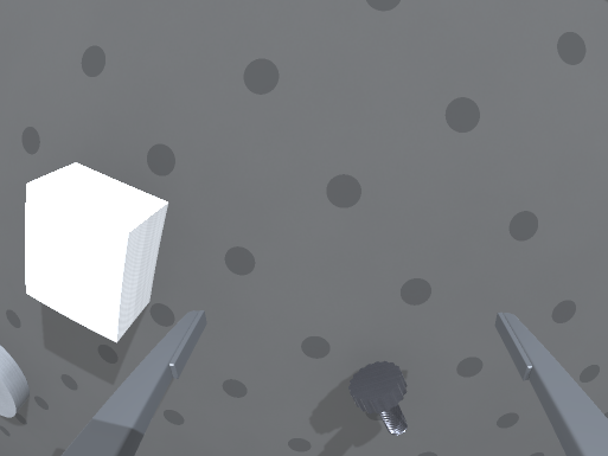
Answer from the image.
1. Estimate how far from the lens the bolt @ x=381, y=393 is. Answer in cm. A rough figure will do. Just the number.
12
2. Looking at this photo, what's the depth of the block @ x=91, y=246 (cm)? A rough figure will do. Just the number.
10
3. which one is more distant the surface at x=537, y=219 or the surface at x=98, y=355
surface at x=98, y=355
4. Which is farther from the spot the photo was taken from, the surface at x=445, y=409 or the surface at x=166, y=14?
surface at x=445, y=409
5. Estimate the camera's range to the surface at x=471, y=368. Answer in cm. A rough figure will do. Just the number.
14
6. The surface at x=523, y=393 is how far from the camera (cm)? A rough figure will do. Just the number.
14
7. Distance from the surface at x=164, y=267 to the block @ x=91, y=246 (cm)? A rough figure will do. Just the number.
3
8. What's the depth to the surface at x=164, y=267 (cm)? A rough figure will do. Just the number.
14
